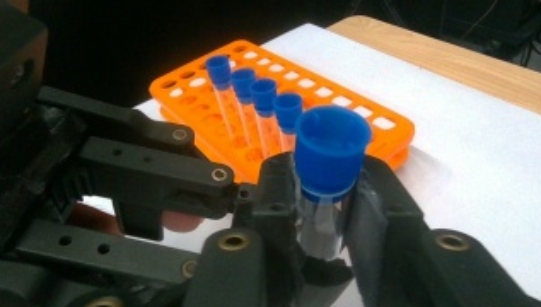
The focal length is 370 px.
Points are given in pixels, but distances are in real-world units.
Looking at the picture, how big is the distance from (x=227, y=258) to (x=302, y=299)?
2.4 centimetres

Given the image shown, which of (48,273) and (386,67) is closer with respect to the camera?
(48,273)

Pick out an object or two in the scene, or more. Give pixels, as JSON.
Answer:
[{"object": "blue cap", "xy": [330, 164]}]

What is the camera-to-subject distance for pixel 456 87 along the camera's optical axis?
37.4cm

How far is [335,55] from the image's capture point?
0.46 m

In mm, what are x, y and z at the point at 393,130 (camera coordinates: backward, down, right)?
(-273, -17, 92)

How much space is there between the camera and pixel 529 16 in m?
1.43

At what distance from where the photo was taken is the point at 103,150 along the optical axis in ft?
0.33

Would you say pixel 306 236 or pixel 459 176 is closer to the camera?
pixel 306 236

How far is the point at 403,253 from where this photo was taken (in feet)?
0.28

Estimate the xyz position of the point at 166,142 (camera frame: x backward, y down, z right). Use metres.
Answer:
(-0.114, -0.003, -0.031)

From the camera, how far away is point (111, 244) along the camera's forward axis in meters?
0.08

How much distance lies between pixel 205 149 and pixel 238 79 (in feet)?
0.39

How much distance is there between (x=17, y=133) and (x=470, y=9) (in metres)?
1.56

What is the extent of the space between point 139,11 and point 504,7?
1.25 meters

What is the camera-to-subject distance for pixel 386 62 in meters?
0.43

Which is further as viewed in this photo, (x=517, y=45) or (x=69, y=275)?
(x=517, y=45)

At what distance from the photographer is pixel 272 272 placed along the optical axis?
96mm
